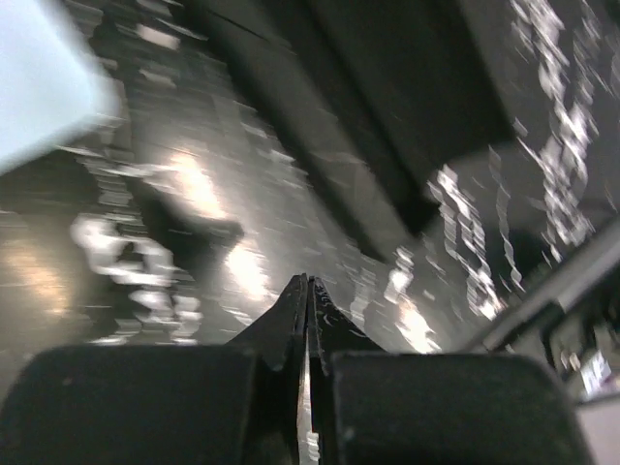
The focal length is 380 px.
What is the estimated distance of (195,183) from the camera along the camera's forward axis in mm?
181

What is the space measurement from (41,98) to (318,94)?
0.124m

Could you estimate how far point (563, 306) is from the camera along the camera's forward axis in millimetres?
334

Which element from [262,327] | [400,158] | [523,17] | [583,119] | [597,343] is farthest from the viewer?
[597,343]

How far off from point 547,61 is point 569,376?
0.903 ft

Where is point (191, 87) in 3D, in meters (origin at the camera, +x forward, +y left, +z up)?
(0.173, 0.055, 0.068)

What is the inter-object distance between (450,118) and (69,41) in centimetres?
20.8

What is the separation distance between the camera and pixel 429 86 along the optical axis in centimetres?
22.9

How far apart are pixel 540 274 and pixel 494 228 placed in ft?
0.252

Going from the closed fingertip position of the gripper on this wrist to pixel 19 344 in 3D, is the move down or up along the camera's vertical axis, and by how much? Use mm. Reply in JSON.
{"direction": "down", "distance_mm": 28}

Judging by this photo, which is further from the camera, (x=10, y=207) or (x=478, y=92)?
(x=478, y=92)

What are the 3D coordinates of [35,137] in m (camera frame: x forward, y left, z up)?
(0.151, 0.112, 0.040)

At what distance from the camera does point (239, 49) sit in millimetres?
179

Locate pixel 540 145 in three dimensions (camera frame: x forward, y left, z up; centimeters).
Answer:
(28.3, -17.3, 6.8)

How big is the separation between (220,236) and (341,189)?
7.3 centimetres

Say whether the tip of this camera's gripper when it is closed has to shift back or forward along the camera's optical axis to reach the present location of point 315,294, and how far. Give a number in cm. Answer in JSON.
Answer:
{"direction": "back", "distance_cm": 3.0}

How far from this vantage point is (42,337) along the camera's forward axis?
0.165 m

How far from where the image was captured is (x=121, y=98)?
0.530 ft

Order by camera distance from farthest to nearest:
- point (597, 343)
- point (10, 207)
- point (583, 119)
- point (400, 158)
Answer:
point (597, 343) > point (583, 119) > point (400, 158) > point (10, 207)

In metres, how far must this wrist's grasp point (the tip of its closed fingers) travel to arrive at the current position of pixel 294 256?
0.063

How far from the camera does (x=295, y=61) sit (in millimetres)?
191

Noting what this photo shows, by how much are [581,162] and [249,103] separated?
0.927 feet

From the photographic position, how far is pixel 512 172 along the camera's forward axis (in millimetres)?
276

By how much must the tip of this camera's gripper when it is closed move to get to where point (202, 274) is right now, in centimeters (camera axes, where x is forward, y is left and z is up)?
(4.2, 5.3, 0.0)

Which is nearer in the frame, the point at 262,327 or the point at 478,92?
the point at 262,327

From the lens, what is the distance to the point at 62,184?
158mm

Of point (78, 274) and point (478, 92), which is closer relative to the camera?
point (78, 274)
